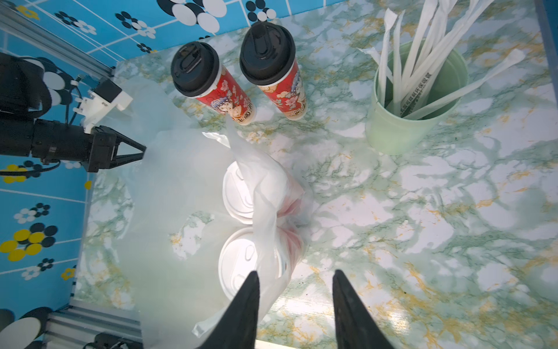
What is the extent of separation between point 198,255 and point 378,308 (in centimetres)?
38.2

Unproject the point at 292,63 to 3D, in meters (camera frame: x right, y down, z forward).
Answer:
(0.004, -0.149, 0.291)

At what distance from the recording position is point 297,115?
1.377 ft

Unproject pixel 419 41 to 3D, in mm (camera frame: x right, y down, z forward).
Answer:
(152, -142, 229)

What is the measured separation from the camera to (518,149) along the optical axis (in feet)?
1.074

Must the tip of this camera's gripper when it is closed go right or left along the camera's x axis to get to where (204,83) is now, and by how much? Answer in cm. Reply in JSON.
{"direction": "left", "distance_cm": 14.1}

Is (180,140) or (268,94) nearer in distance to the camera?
(268,94)

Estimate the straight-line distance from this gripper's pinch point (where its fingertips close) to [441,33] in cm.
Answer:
28.6

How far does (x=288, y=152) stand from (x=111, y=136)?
0.339m

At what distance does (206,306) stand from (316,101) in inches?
19.02

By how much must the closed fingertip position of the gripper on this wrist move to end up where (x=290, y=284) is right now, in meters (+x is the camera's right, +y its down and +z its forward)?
(0.001, 0.158, 0.288)

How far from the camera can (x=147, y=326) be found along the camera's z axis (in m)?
0.449

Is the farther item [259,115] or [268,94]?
[259,115]

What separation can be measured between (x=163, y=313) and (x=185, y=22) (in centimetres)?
68.2

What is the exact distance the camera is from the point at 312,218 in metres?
0.395

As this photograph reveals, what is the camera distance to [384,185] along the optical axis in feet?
1.219

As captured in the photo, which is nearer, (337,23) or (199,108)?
(337,23)

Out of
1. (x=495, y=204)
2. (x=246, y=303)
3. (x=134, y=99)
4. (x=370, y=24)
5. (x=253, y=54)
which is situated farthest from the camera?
(x=134, y=99)

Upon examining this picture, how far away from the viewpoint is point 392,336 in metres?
0.328

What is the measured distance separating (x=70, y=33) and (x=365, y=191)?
910 mm

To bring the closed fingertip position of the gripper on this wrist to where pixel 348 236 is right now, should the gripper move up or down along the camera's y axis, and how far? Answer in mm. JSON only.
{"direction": "down", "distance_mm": 65}

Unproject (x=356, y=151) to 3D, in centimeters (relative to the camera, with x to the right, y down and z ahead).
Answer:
(13.5, -3.7, 39.5)

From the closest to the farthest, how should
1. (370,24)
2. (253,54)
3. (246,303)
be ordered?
1. (246,303)
2. (253,54)
3. (370,24)

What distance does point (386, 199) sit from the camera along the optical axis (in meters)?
0.366

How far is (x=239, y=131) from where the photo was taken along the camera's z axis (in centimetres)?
47.4

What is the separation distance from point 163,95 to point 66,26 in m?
0.316

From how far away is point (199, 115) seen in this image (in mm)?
514
